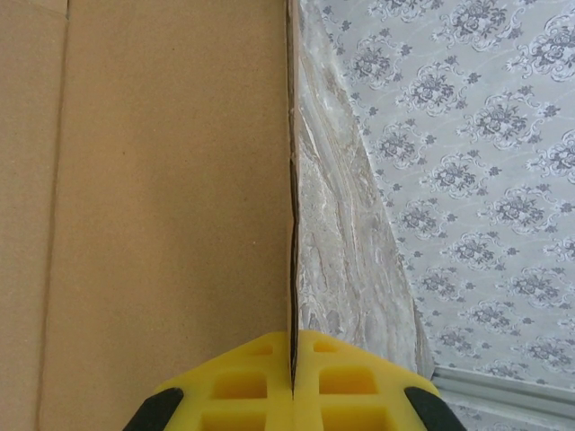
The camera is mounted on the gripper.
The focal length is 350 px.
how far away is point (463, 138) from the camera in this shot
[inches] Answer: 17.2 in
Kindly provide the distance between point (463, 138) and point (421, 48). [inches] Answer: 4.8 in
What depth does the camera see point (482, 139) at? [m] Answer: 0.424 m
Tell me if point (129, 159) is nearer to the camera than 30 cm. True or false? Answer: true
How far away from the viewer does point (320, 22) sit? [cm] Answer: 43.6 cm
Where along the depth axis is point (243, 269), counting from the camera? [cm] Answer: 12.5 cm
